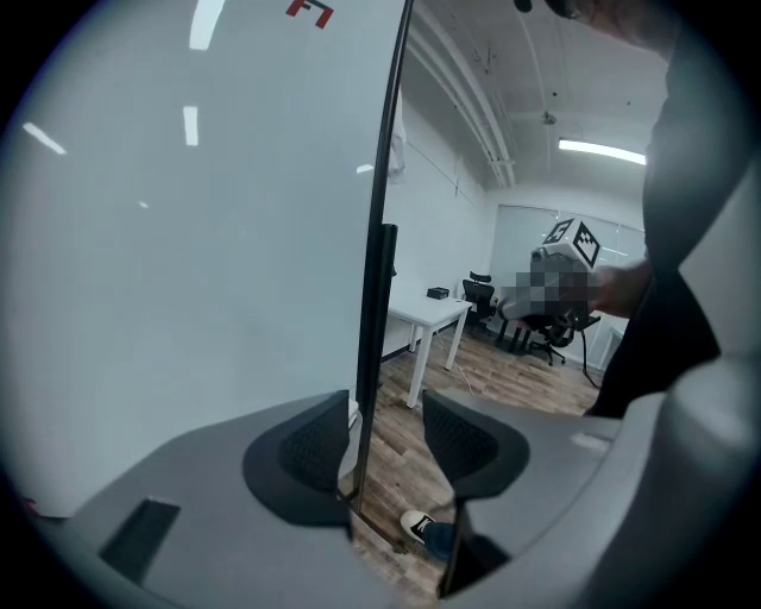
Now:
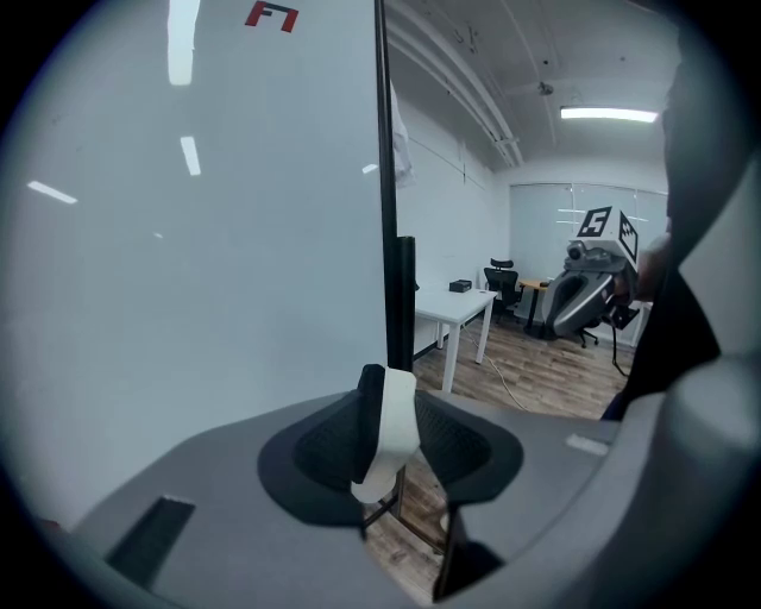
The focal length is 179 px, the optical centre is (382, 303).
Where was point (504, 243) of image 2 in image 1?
[485, 258]
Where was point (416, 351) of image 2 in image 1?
[388, 351]
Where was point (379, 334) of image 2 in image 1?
[354, 311]
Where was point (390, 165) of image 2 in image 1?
[385, 161]
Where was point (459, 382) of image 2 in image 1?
[427, 385]
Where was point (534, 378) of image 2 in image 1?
[500, 389]
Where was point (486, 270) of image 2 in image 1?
[465, 282]
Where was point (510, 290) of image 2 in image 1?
[485, 304]
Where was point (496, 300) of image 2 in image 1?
[471, 311]
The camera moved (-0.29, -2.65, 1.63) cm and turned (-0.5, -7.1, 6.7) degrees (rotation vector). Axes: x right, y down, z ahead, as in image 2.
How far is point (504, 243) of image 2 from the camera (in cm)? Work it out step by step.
Same point in image 1: (485, 258)
Lens distortion: too large to triangulate
Depth ≈ 280.1 cm
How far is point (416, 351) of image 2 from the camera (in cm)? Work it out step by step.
Same point in image 1: (388, 351)
Lens distortion: small
With the camera's turn undone = (388, 351) rotated by (0.5, 7.1, -6.7) degrees = (416, 348)
Parallax in y = 348 − 351 = -3 px, too small to triangulate
Depth ≈ 185.9 cm
